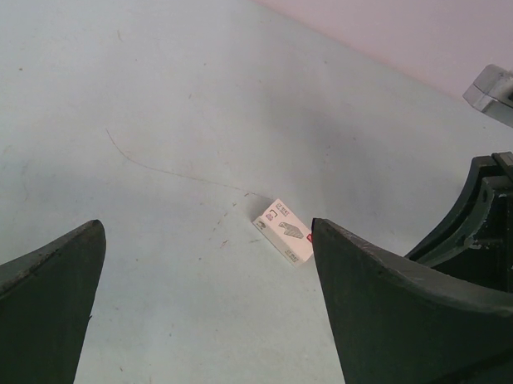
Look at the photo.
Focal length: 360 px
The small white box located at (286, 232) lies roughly 17.0 cm from the fingertips.
